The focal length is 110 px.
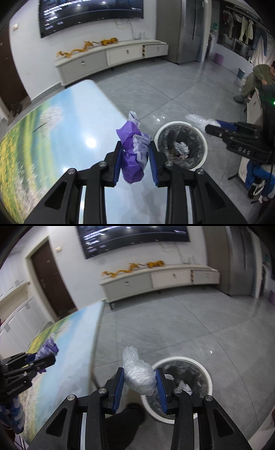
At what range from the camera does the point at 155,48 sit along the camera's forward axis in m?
1.47

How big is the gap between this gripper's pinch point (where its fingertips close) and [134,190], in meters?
0.08

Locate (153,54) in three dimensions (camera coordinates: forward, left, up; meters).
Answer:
(1.541, -0.297, 1.014)

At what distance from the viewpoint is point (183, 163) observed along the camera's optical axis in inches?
13.28

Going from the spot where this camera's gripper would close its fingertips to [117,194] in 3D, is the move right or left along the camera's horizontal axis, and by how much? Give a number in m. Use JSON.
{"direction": "left", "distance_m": 0.029}

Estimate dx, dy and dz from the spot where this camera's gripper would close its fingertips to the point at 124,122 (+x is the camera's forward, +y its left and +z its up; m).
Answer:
(0.095, 0.024, 0.020)

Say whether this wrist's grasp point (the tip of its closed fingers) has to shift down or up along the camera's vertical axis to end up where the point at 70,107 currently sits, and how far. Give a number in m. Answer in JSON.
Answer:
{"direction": "up", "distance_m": 0.059}

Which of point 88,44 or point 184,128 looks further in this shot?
point 88,44

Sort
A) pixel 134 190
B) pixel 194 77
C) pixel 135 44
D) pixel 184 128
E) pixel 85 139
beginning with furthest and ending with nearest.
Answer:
pixel 194 77
pixel 135 44
pixel 184 128
pixel 85 139
pixel 134 190

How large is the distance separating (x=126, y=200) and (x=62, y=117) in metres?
0.25

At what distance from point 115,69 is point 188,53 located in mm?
1496

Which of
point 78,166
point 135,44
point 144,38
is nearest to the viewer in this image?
point 78,166

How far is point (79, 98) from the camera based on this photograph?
28.5 cm

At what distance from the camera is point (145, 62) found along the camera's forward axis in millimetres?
1694

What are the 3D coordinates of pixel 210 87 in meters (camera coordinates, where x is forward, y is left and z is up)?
(1.243, -1.104, 0.424)

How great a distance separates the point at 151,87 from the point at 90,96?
954 millimetres

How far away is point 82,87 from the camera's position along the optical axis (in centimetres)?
32.6

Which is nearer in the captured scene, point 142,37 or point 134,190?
point 134,190

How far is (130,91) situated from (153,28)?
1561 millimetres

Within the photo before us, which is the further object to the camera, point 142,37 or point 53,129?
point 142,37

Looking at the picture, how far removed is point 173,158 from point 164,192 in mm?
264

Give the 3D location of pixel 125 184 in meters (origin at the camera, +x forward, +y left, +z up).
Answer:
(0.142, 0.016, -0.109)

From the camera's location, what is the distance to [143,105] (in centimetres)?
94.9

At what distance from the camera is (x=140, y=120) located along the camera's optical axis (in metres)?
0.83

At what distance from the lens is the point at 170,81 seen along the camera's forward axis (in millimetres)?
1268

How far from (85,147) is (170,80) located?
1.35 m

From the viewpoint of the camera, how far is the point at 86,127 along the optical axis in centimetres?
21.5
